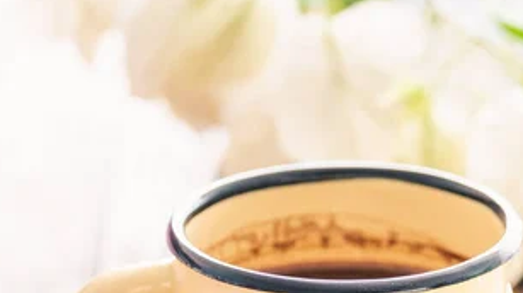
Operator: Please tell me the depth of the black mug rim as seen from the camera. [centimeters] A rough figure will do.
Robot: 49
